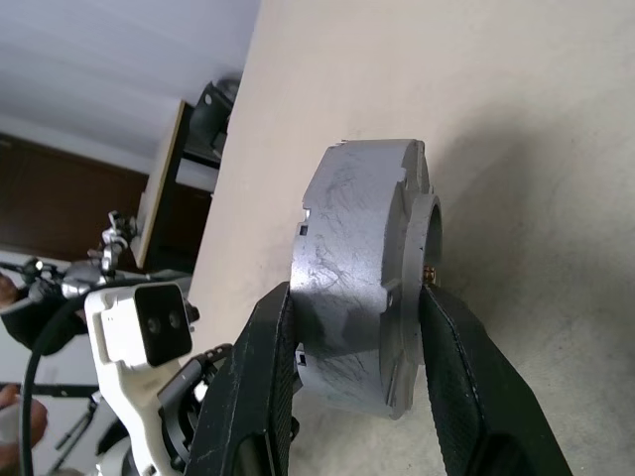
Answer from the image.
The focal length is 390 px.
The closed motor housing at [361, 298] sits 9 centimetres from the camera.
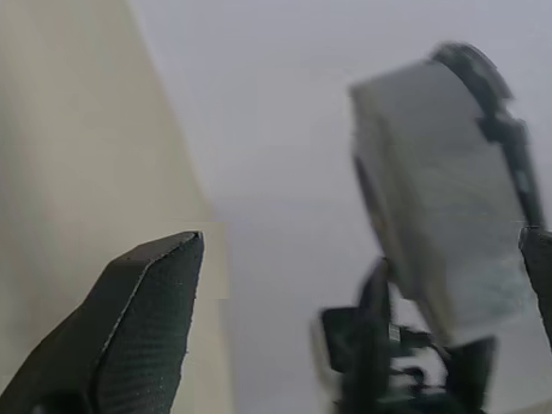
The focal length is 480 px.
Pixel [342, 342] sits 21 centimetres from the camera.
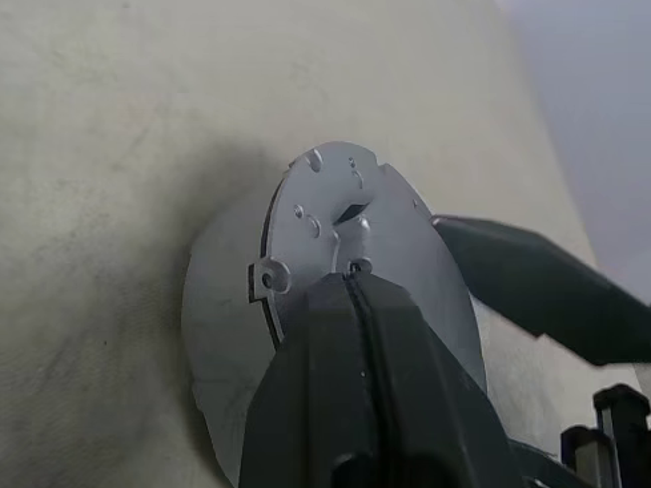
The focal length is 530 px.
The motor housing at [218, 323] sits 11 centimetres from the camera.
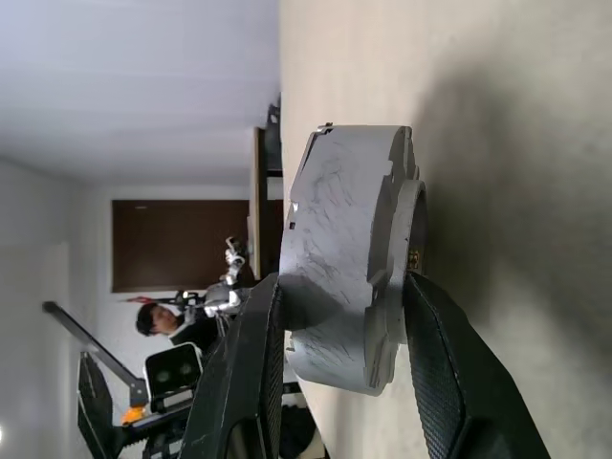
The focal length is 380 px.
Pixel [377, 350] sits 10 centimetres from the camera.
